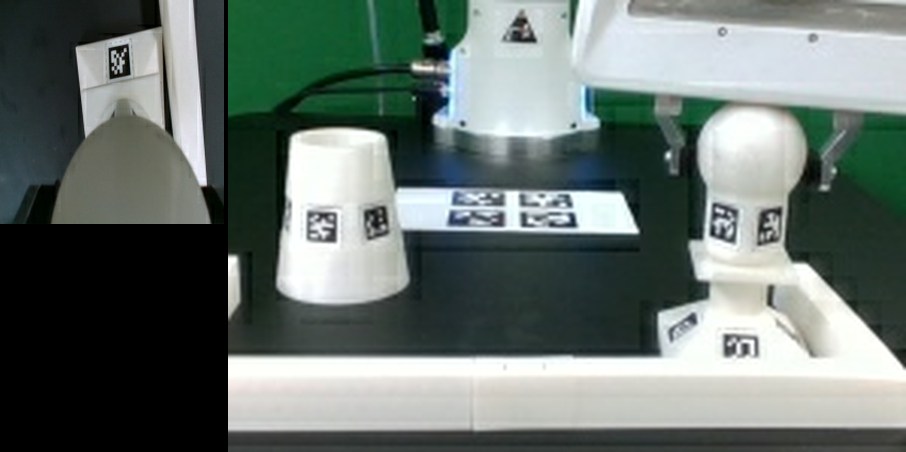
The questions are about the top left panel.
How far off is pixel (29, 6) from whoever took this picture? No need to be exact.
170 mm

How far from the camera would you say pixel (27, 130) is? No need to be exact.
191 mm

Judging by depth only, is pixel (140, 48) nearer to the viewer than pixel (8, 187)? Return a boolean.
true

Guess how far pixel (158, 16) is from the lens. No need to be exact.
166 mm

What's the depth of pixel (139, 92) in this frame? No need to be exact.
156 mm

